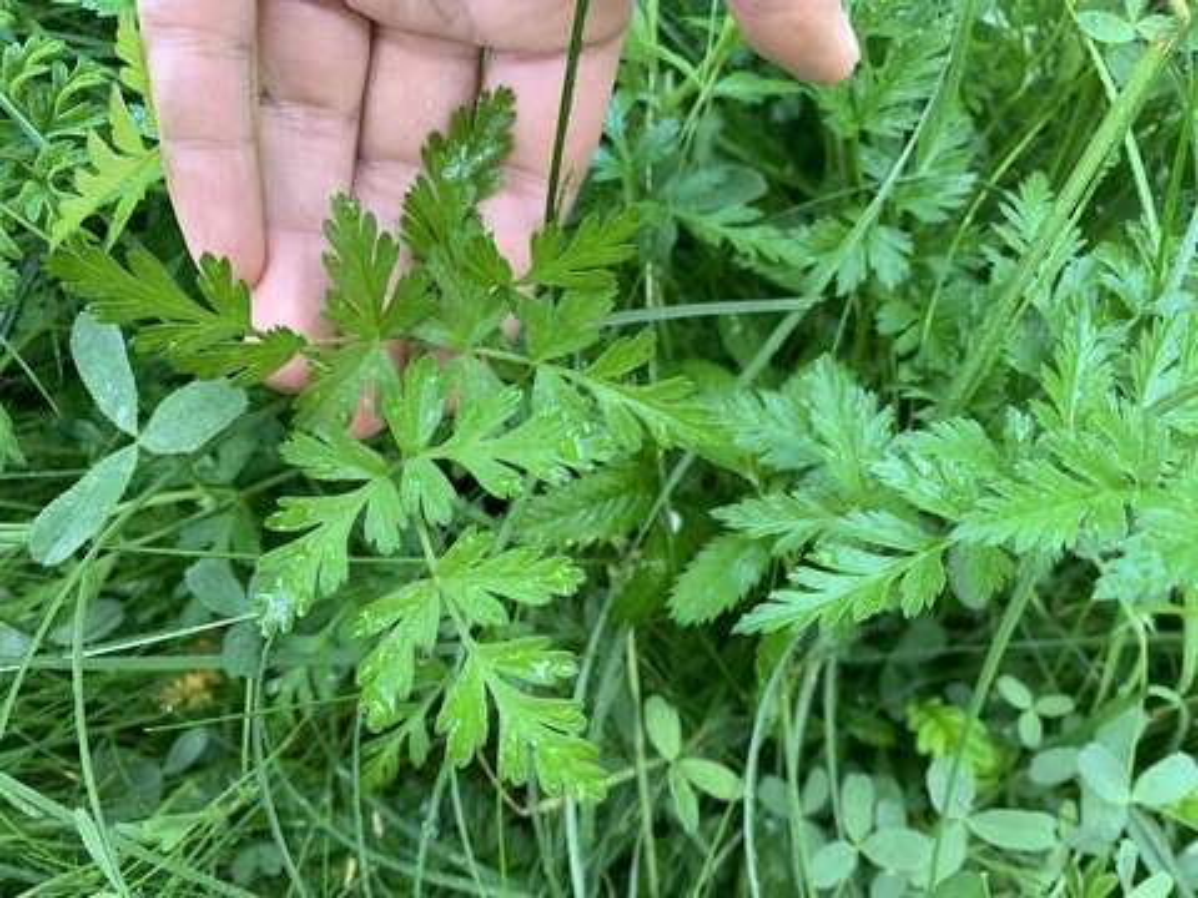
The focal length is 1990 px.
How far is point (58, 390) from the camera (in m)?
0.481
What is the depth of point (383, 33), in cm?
44.1
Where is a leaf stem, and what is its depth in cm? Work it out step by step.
Location: (1054, 233)
Opposite edges: (944, 412), (1169, 38)
Span in the image = sqrt((1169 - 944)^2 + (412 - 38)^2) = 436 px
Real span ≈ 8.5 cm
Distance = focal length * real span / span in the image = 1990 * 8.5 / 436 = 38.8 cm
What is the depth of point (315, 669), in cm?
44.4
